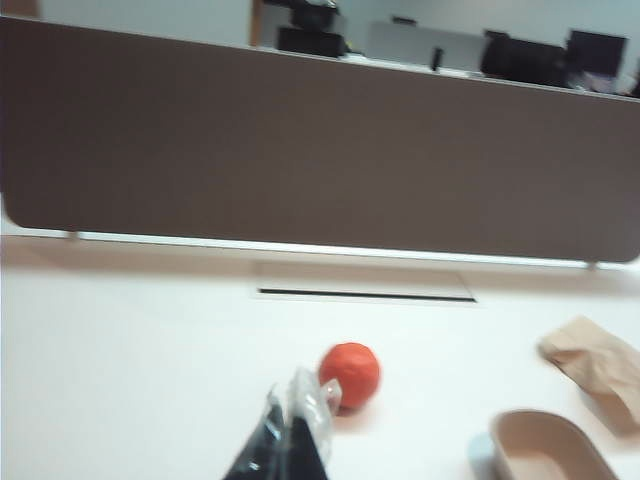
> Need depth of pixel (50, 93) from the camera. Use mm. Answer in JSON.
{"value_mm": 653}
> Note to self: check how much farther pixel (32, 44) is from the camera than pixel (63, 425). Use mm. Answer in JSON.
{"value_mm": 154}
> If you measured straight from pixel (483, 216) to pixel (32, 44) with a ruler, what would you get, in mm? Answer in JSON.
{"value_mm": 757}
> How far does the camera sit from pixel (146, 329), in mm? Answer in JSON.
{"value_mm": 608}
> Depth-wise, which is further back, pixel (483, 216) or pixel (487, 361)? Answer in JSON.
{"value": "pixel (483, 216)"}
